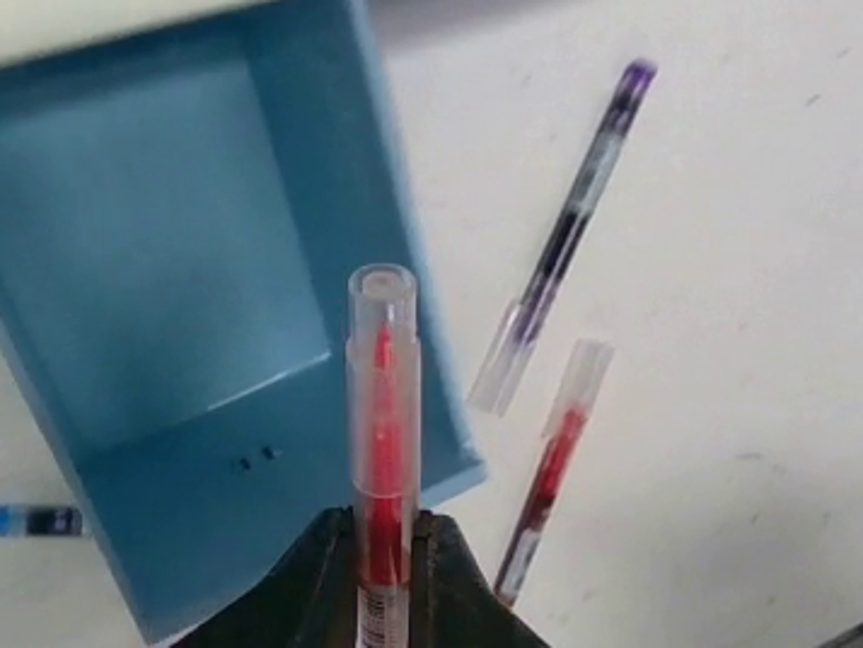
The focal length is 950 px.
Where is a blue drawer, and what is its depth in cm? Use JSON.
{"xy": [158, 204], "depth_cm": 21.4}
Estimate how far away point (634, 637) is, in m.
0.462
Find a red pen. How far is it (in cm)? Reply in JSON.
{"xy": [383, 288], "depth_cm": 12.3}
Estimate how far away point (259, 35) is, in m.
0.196
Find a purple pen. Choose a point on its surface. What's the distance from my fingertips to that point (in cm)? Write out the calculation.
Where the fingertips would meet: pixel (387, 536), depth ≈ 14.9 cm
Purple pen: pixel (523, 322), depth ≈ 36.7 cm
Ahead = object depth - fingertip depth = 36.7 - 14.9 = 21.8 cm
Right of the fingertips ≈ 4.4 cm
Down from the fingertips ≈ -5.8 cm
Distance = √(ahead² + right² + down²) = √(21.8² + 4.4² + (-5.8)²) = 23.0 cm
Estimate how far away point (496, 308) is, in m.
0.363
